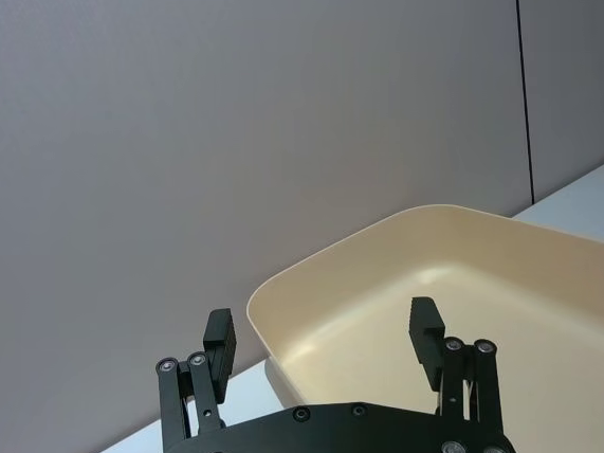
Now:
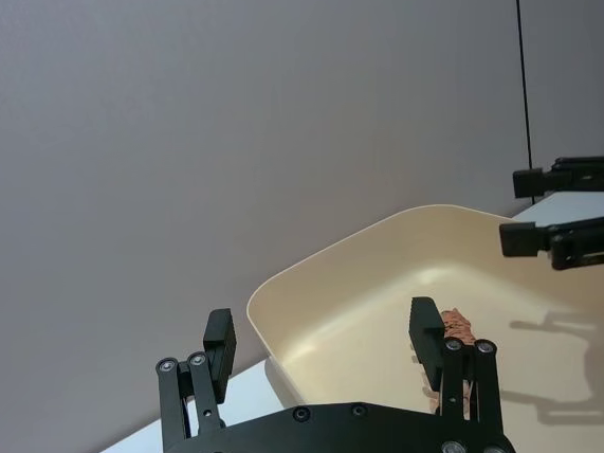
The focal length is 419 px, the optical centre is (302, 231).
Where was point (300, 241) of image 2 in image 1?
[300, 241]
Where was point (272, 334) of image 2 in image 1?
[272, 335]
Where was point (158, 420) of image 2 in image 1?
[158, 420]
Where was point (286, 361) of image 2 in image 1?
[285, 361]
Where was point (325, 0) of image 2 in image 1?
[325, 0]
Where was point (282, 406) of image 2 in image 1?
[282, 406]
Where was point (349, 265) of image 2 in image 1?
[349, 265]
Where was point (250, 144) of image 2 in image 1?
[250, 144]
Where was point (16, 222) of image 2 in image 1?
[16, 222]
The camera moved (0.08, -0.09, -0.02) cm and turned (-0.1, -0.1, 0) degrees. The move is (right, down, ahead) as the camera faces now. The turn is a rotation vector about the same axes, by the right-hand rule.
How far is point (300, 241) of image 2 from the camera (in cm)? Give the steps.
Same point in image 1: (300, 241)
Lens distortion: small
Corrected for the turn = (300, 241) rotated by (0.1, 0.1, 0) degrees = (301, 240)
Disparity in x = 301 - 300 = 1 px, too small to triangulate
Depth ≈ 41.5 cm
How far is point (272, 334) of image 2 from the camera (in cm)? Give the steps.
Same point in image 1: (272, 335)
Lens distortion: small
Corrected for the turn = (272, 335) rotated by (0.1, 0.1, 0) degrees = (273, 334)
Disparity in x = 273 - 272 = 1 px, too small to triangulate
Depth ≈ 38.5 cm
